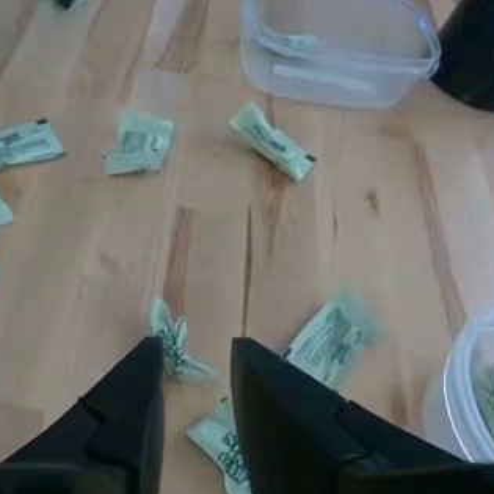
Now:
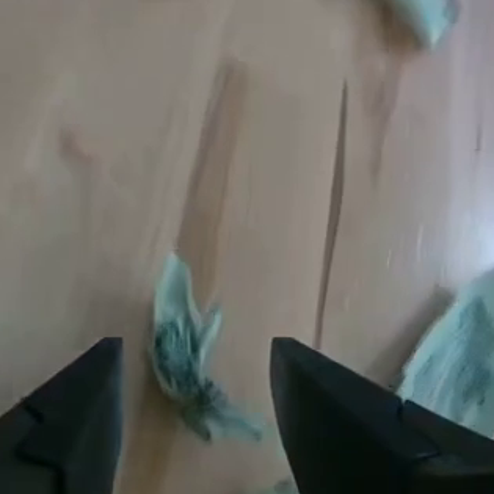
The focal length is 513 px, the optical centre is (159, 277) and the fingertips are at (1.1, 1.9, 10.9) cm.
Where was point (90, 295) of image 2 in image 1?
[120, 321]
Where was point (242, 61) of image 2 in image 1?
[188, 206]
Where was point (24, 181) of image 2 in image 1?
[85, 277]
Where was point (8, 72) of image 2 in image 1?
[72, 230]
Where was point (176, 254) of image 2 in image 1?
[161, 299]
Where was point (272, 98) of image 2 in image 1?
[207, 221]
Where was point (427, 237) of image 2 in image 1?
[304, 280]
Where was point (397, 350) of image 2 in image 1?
[289, 337]
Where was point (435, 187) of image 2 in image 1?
[307, 253]
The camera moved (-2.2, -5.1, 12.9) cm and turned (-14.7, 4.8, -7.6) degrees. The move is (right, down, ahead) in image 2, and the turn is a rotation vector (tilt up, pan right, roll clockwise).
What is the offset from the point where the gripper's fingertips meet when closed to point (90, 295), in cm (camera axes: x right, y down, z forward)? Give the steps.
Same point in image 1: (120, 321)
Lens distortion: small
Without the rotation = (120, 321) rotated by (14.7, -4.8, 7.6) degrees = (79, 180)
Parallax in y = 180 - 295 = -115 px
Pixels from centre = 180 - 277 = -97 px
Depth = (focal length * move down - pixels from centre * move ahead) / parallax = (513 * (-5.1) - (-97) * 12.9) / (-115) = (-2616.3 - (-1251.3)) / (-115) = -1365 / (-115) = 11.9 cm
Right of the camera = (x - centre x) * depth / focal length = (90 - 159) * 11.9 / 513 = -1.6 cm
Down from the camera = (y - centre y) * depth / focal length = (295 - 277) * 11.9 / 513 = 0.4 cm
Offset = (right, down, depth) - fingertips = (-1.6, 0.4, 11.9) - (1.1, 1.9, 10.9) = (-2.7, -1.5, 1.0) cm
Would closing now pinch that exact spot? maybe
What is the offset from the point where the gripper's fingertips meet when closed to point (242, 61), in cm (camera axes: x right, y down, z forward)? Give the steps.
Same point in image 1: (188, 206)
Lens distortion: small
Without the rotation = (188, 206) rotated by (14.7, -4.8, 7.6) degrees = (164, 66)
Parallax in x = 164 - 242 = -78 px
Pixels from centre = 164 - 159 = 5 px
Depth = (focal length * move right - pixels from centre * move ahead) / parallax = (513 * (-2.2) - 5 * 12.9) / (-78) = (-1128.6 - 64.5) / (-78) = -1193.1 / (-78) = 15.3 cm
Right of the camera = (x - centre x) * depth / focal length = (242 - 159) * 15.3 / 513 = 2.5 cm
Down from the camera = (y - centre y) * depth / focal length = (61 - 277) * 15.3 / 513 = -6.4 cm
Offset = (right, down, depth) - fingertips = (2.5, -6.4, 15.3) - (1.1, 1.9, 10.9) = (1.4, -8.3, 4.4) cm
Would closing now pinch that exact spot? no
